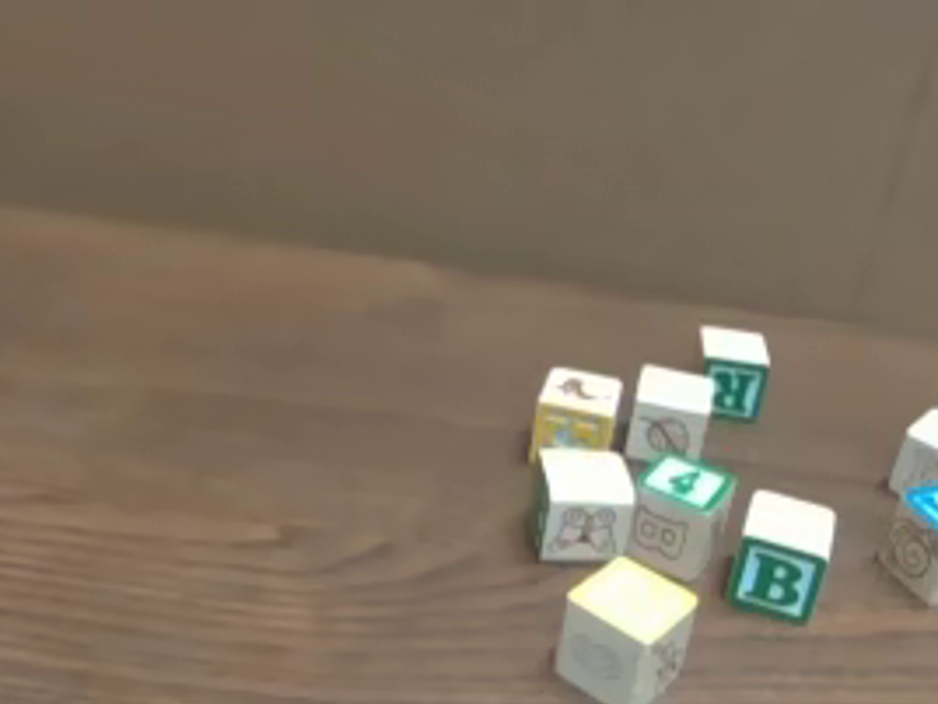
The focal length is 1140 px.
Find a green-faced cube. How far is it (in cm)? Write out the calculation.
Pixel: (782, 565)
Edge pixels: (766, 612), (798, 500)
Size in the image = √((798 − 766)² + (612 − 500)²) = 116 px
Real size ≈ 4.0 cm
Depth = focal length × real size ÷ size in the image = 1140 × 4.0 ÷ 116 = 39.3 cm
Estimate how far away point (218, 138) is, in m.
0.62
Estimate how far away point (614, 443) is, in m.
0.48
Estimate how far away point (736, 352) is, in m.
0.50
